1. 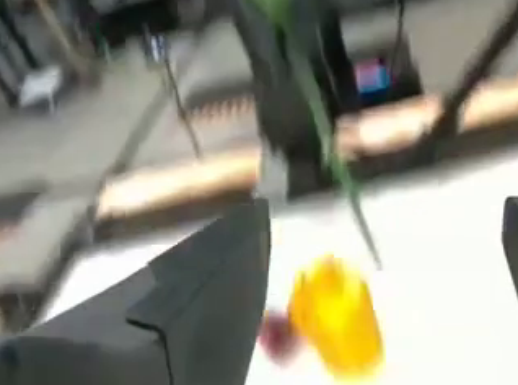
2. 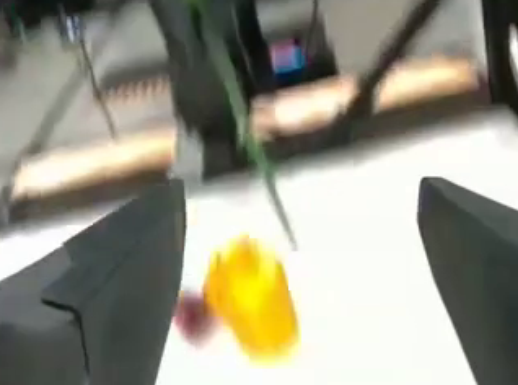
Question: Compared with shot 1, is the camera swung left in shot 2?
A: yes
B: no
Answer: B

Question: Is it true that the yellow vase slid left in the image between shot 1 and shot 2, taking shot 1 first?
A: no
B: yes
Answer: B

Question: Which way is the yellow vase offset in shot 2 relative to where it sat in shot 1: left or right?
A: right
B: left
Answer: B

